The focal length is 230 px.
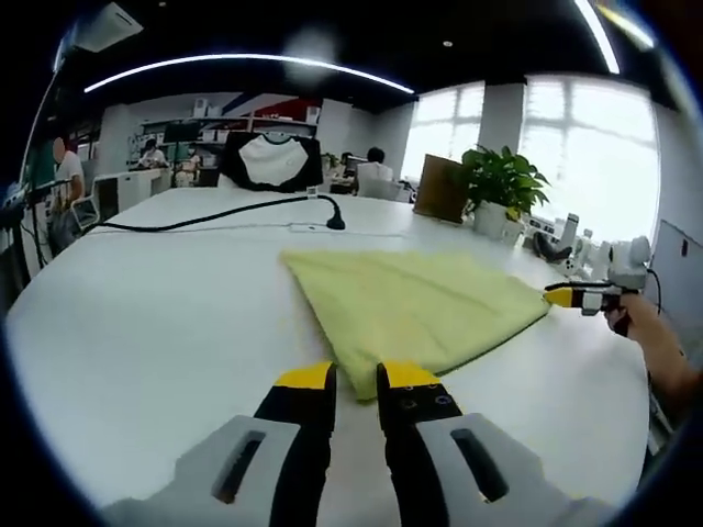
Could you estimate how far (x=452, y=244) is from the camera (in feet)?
1.675

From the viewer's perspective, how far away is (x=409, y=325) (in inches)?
7.14

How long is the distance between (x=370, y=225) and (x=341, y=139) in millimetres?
4925

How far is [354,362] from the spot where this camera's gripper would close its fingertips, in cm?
1.5

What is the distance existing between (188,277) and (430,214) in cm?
88.4

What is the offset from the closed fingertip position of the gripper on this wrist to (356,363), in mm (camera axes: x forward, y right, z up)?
(8, 1, -13)

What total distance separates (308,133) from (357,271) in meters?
5.056

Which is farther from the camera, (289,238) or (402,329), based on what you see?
(289,238)

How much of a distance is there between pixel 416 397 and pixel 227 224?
40.7 centimetres

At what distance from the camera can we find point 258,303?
181 mm

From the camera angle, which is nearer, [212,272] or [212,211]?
[212,272]

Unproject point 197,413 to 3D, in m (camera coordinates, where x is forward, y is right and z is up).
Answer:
(0.077, -0.084, -0.079)

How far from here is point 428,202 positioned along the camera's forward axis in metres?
0.896

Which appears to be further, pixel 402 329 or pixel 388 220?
pixel 388 220

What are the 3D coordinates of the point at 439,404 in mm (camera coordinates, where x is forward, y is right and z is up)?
(70, 30, -53)

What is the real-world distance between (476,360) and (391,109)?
543.8 centimetres

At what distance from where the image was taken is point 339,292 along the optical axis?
21.3 cm

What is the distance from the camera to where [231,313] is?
0.160 metres

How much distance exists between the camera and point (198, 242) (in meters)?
0.272

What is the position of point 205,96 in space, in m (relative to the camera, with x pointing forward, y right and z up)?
(3.168, -3.310, 3.554)

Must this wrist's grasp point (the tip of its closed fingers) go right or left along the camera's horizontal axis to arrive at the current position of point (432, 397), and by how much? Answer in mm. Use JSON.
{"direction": "right", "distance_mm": 31}

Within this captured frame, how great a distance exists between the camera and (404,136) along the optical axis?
3965 millimetres

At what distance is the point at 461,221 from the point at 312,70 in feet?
14.354

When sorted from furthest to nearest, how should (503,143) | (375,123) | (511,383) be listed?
(375,123), (503,143), (511,383)

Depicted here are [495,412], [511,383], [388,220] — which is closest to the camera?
[495,412]

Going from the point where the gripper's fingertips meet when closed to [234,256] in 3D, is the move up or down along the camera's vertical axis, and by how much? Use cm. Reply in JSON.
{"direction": "up", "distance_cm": 5.6}

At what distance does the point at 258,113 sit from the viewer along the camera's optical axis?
3.925m
